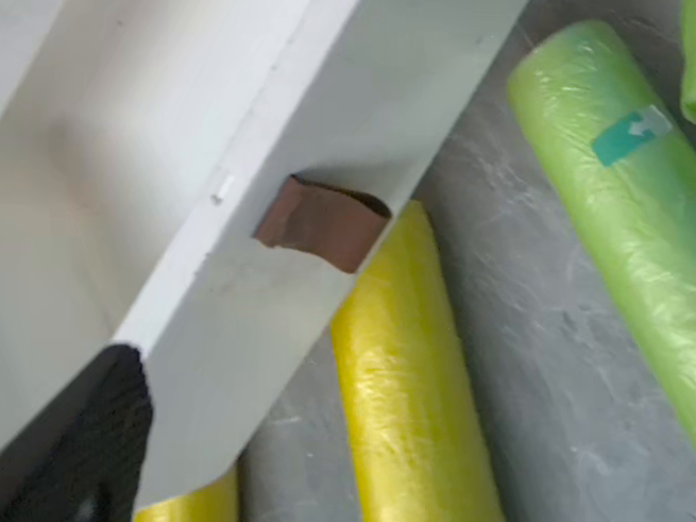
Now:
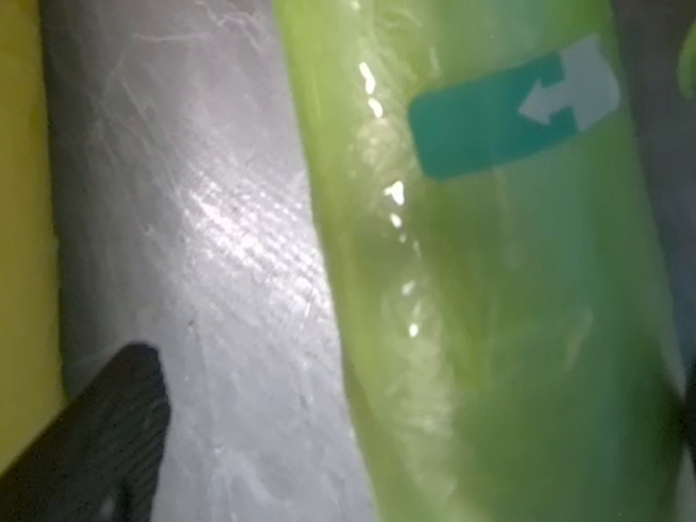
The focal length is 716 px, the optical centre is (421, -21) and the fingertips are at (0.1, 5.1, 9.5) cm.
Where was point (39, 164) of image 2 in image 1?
[448, 311]
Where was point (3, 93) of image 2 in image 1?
[426, 260]
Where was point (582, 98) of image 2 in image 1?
[654, 125]
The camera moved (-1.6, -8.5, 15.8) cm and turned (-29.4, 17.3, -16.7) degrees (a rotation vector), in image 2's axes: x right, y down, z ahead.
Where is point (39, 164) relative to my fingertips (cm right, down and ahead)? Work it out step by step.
Same point in image 1: (448, 311)
Lens distortion: small, but non-square pixels can throw off triangulation
Estimated depth ≈ 14.8 cm
Right of the camera ≈ -7.9 cm
Down from the camera ≈ 3.6 cm
From the fingertips = (right, down, depth) − fingertips = (-7.9, 3.6, 14.8) − (0.1, 5.1, 9.5) = (-8.0, -1.5, 5.3) cm
Between the fingers? no
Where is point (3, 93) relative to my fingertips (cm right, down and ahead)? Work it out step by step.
Same point in image 1: (426, 260)
Lens distortion: small, but non-square pixels can throw off triangulation
Estimated depth ≈ 14.0 cm
Right of the camera = (x − centre x) × depth / focal length = (3 − 421) × 14.0 / 716 = -8.2 cm
Down from the camera = (y − centre y) × depth / focal length = (93 − (-21)) × 14.0 / 716 = 2.2 cm
From the fingertips = (right, down, depth) − fingertips = (-8.2, 2.2, 14.0) − (0.1, 5.1, 9.5) = (-8.3, -2.9, 4.5) cm
Between the fingers? no
